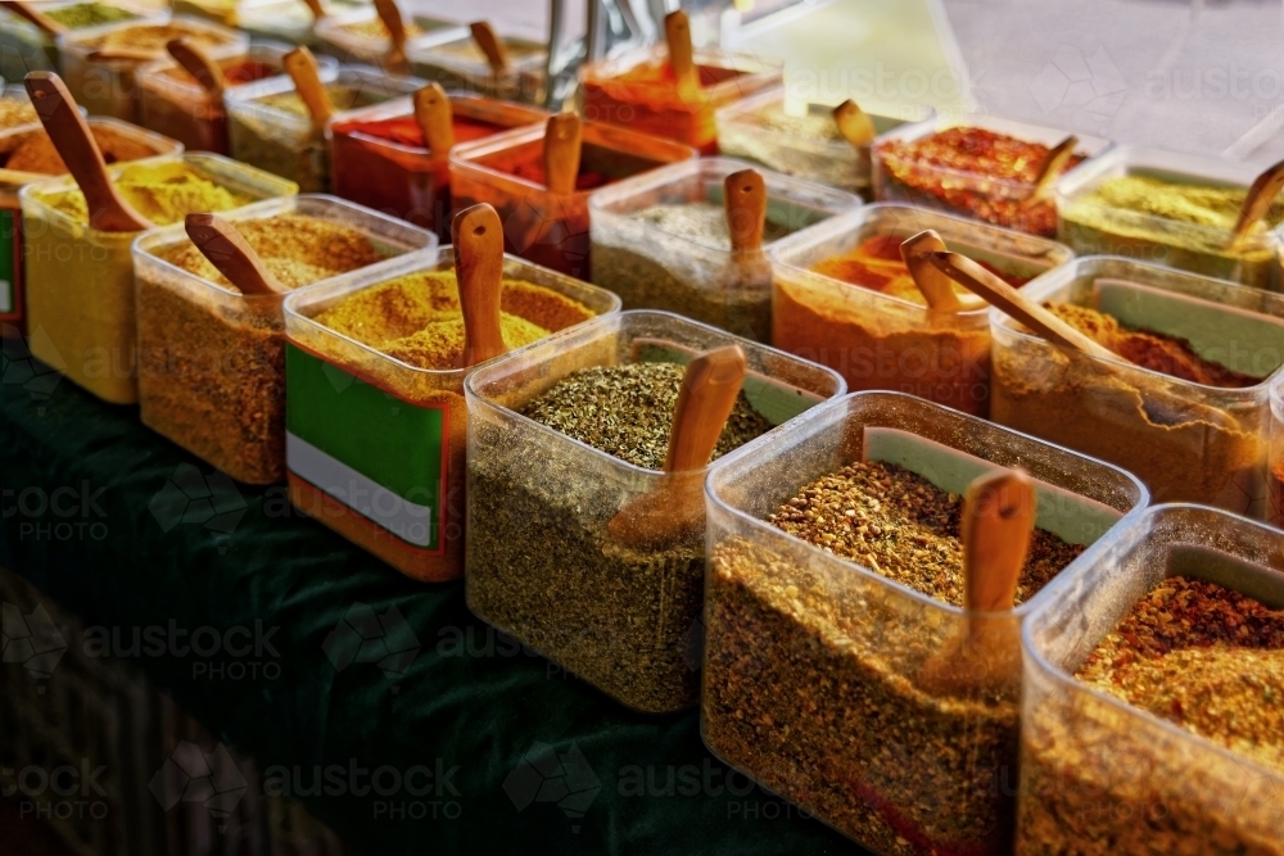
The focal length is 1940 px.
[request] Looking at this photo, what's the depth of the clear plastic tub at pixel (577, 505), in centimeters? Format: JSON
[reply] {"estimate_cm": 103.5}
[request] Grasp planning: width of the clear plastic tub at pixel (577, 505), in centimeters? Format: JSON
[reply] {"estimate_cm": 12.9}
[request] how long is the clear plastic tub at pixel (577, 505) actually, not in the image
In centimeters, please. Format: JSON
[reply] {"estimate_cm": 19.9}
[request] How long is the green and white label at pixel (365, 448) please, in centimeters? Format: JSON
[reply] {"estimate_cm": 13.2}
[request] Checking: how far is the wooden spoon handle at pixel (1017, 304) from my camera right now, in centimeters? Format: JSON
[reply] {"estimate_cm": 110.5}
